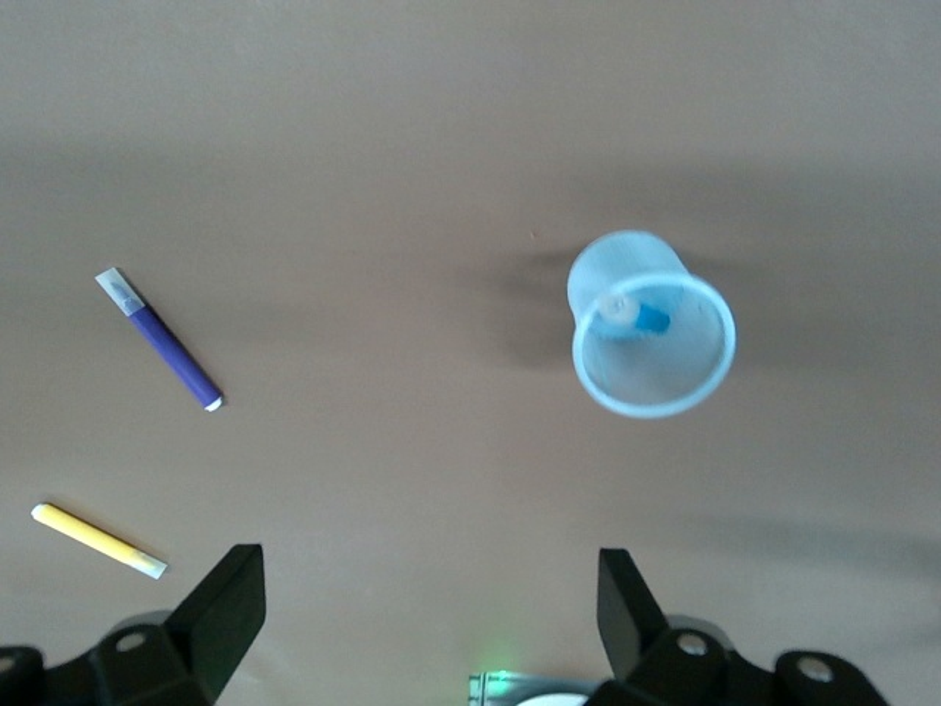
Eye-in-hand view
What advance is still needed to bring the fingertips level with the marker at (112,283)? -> The remaining forward travel before the fingers are even with the marker at (112,283) is 11 inches.
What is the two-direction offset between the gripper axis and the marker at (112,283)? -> In the gripper's own frame, pointing the fingers straight at the marker at (112,283) calls for a shift of 10 inches left and 3 inches up.
